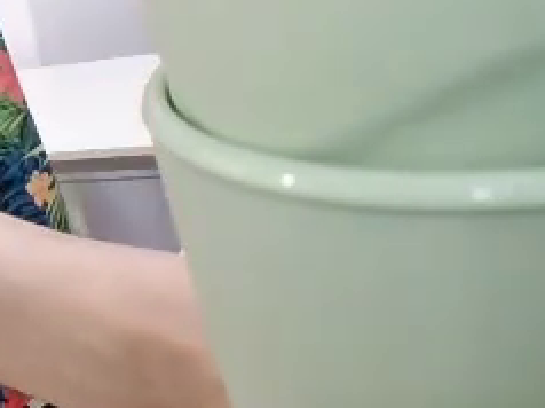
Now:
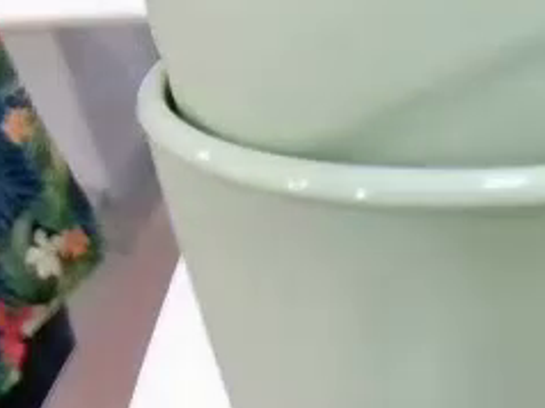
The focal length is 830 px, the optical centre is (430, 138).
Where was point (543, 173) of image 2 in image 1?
moved
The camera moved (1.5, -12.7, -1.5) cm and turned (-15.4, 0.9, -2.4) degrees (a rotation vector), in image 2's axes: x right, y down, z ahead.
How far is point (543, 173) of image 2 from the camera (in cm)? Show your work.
Match in image 1: it moved, so can't triangulate
Depth: about 6.2 cm
